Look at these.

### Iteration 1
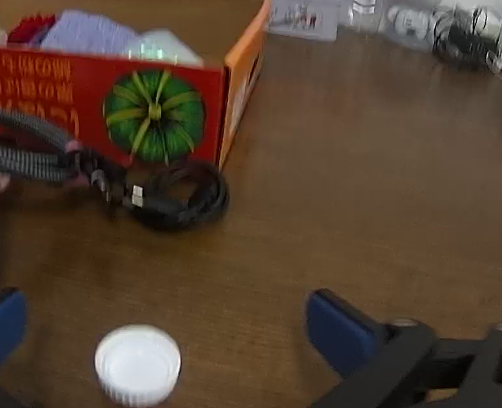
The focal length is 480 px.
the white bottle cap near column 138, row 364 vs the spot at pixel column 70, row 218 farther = spot at pixel column 70, row 218
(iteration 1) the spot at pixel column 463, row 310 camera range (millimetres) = 218
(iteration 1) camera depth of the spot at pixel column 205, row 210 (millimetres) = 242

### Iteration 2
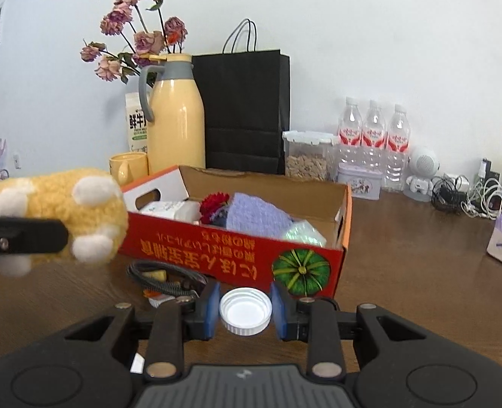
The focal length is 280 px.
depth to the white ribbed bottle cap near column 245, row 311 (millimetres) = 119
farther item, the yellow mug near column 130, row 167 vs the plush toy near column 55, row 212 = yellow mug
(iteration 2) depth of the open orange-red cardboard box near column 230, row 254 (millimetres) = 292
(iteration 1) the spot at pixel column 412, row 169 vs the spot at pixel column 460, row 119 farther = spot at pixel column 460, row 119
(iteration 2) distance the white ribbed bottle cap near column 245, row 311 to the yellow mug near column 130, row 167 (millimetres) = 564
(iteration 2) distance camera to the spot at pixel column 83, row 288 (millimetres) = 284
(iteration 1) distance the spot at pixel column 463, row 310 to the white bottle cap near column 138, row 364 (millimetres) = 156
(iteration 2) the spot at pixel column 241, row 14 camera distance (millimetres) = 678
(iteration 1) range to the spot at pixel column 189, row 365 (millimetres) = 175
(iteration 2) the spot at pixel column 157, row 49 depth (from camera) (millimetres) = 604
